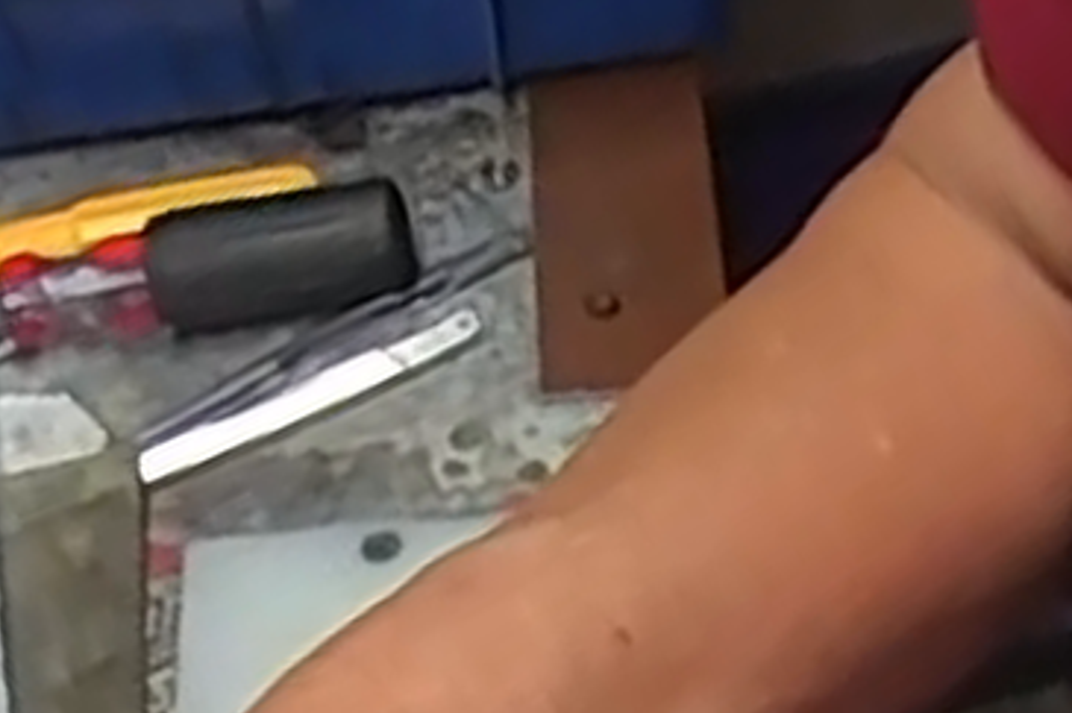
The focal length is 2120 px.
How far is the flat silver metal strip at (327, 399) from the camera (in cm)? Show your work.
Edge pixels: (137, 474), (481, 322)
True span ≈ 7.3 cm
Apparent span = √((481 - 137)² + (474 - 322)²) = 376 px
Distance from the camera = focal length · true span / apparent span = 2120 · 7.3 / 376 = 41.2 cm
